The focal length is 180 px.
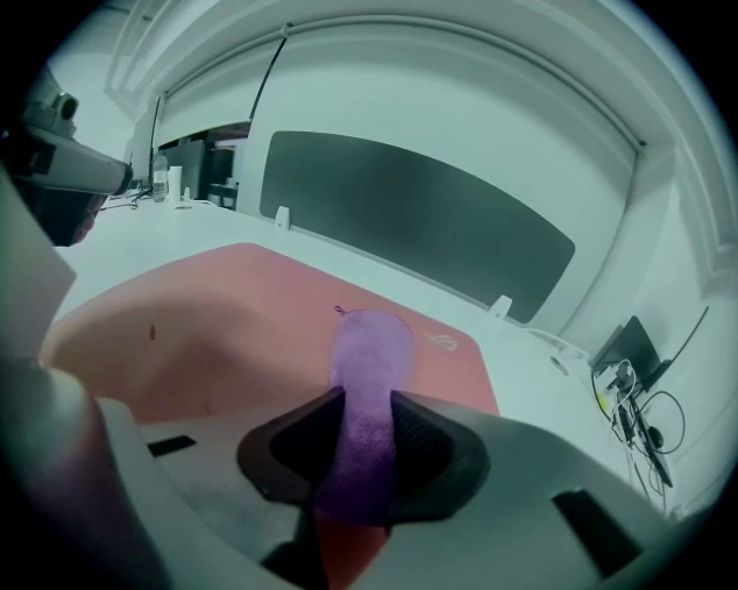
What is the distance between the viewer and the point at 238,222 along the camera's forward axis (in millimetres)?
395

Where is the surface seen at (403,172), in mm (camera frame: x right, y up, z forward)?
(69, 249, 317)

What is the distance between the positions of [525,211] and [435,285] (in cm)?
25.9

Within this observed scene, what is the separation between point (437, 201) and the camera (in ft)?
1.06

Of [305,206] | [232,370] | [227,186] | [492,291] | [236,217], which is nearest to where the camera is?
[232,370]

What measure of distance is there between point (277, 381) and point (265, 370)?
0.042 ft

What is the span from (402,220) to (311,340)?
311 millimetres

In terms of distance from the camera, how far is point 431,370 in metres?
0.17

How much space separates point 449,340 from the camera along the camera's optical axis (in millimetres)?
226

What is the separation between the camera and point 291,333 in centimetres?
15.6

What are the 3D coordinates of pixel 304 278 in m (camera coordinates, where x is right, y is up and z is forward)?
(-0.093, 0.024, 0.245)

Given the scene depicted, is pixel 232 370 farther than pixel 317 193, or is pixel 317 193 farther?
pixel 317 193

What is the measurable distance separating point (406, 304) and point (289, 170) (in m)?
0.43

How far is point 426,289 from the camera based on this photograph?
0.37 m

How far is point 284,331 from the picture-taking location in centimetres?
15.5

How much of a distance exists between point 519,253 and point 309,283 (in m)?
0.42

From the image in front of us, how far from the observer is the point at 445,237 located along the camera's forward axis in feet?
1.15

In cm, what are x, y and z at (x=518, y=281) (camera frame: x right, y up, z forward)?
(34.2, 3.5, 33.3)

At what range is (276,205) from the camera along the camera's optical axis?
1.373 feet

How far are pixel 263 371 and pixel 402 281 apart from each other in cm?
30.4

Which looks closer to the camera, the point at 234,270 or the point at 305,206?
the point at 234,270

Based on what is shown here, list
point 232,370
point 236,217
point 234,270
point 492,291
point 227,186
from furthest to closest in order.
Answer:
point 227,186, point 236,217, point 492,291, point 234,270, point 232,370

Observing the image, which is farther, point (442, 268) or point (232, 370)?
point (442, 268)
